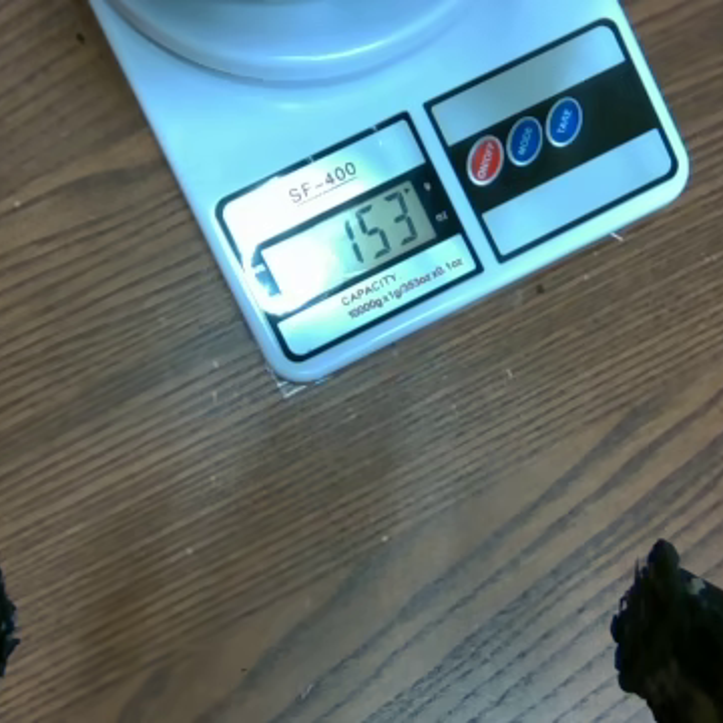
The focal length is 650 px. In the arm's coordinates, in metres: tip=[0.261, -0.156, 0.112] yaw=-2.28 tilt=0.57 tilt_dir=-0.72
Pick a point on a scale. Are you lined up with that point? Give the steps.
Scale: pixel (368, 239)
Going straight down, the gripper lands at: (321, 508)
Offset right in the image ≈ 0.013 m
Offset up in the image ≈ 0.085 m
Image right, in the arm's axes = (cos(yaw), sin(yaw)) = (cos(-2.28), sin(-2.28)) = (-0.651, -0.759)
Image up, in the arm's axes = (-sin(yaw), cos(yaw)) = (0.759, -0.651)
Move = offset right · image right + offset up · image up = 0.013 · (-0.651, -0.759) + 0.085 · (0.759, -0.651) = (0.056, -0.065) m
New position = tip + move = (0.261, -0.156) + (0.056, -0.065) = (0.317, -0.221) m
Distance to move = √(0.056² + (-0.065)²) = 0.086 m
Lined up (within 0.02 m)? 0.086 ≥ 0.02, so no
